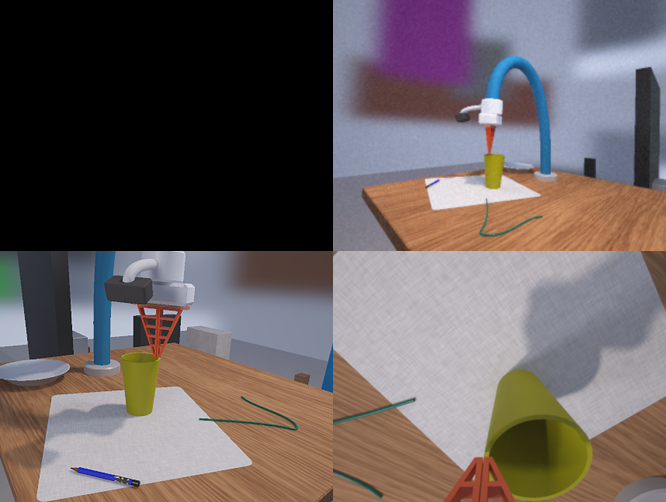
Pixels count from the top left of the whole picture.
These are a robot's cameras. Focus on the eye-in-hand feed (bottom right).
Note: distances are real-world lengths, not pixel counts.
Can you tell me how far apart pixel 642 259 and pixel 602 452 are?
8.11 inches

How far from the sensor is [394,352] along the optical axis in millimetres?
205

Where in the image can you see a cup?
[535,444]

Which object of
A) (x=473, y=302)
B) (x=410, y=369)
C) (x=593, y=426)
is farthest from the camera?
(x=593, y=426)

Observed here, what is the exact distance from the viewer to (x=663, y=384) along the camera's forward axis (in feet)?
0.741

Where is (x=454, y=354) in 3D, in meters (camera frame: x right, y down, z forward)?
(-0.044, -0.021, 0.208)

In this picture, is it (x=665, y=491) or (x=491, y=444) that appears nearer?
(x=491, y=444)

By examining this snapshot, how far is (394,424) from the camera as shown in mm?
235

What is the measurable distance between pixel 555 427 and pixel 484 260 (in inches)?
5.94

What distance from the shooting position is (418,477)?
0.867ft

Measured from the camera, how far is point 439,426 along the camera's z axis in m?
0.237

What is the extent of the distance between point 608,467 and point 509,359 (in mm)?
190

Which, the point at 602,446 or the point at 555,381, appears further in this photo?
the point at 602,446

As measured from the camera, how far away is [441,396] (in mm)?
224

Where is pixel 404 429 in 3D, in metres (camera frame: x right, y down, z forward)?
(-0.106, 0.059, 0.238)

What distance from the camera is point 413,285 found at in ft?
0.603

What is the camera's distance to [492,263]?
0.588ft

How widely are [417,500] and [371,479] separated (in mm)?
63
